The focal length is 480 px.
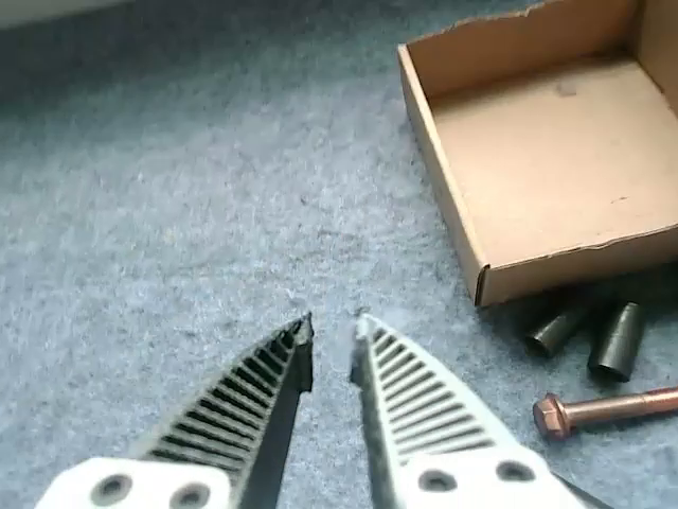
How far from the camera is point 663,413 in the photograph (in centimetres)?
21.0

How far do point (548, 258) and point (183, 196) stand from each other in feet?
0.764

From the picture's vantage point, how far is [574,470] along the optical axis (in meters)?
0.208

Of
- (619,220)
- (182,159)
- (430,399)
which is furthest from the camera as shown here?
(182,159)

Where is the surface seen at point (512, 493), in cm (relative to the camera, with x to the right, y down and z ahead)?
(2.6, 3.6, 7.2)

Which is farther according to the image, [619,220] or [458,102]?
[458,102]

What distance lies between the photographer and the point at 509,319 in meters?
0.242

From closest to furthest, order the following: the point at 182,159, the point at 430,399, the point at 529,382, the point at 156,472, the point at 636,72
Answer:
the point at 156,472
the point at 430,399
the point at 529,382
the point at 636,72
the point at 182,159

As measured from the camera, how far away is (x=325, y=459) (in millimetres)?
230

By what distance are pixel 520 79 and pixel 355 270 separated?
166mm

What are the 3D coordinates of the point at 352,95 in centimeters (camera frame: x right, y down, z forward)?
(0.9, -11.1, 33.6)

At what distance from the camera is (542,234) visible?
0.843ft

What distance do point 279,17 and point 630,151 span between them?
280 millimetres

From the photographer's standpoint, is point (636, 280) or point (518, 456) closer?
point (518, 456)

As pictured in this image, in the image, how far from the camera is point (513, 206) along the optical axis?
10.56 inches

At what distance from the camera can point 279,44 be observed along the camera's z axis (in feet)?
1.238

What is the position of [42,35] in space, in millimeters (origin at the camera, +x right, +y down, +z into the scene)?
(-280, -207, 452)

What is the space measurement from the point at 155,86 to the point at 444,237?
0.266 metres

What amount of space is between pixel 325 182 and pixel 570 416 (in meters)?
0.186

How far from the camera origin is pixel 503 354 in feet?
0.772

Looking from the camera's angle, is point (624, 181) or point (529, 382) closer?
point (529, 382)

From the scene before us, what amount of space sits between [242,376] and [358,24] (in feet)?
1.091

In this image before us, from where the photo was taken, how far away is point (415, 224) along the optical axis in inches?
10.97
